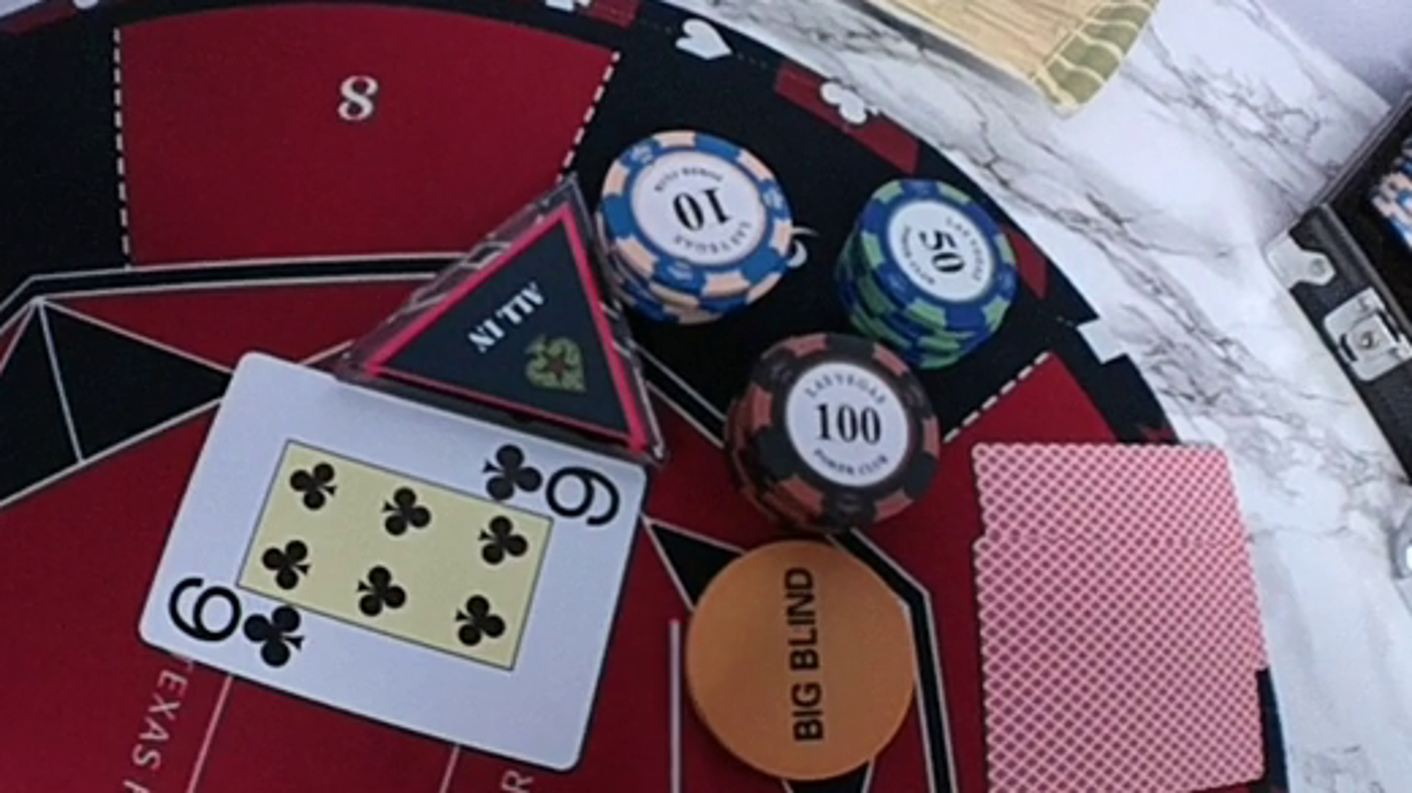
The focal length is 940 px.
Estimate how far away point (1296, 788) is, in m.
0.205
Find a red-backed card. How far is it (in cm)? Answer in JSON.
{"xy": [1114, 642], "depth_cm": 20.3}
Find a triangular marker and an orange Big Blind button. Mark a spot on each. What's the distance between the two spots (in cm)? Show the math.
Triangular marker: pixel (517, 329), depth: about 19.2 cm
Orange Big Blind button: pixel (802, 642), depth: about 18.3 cm
Gap across the image: about 8.6 cm
Depth gap = 19.2 - 18.3 = 0.9 cm
Total distance = sqrt(gap across the image^2 + depth gap^2) = sqrt(8.6^2 + 0.9^2) = 8.6 cm
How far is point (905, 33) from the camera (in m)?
0.260
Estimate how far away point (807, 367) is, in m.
0.185
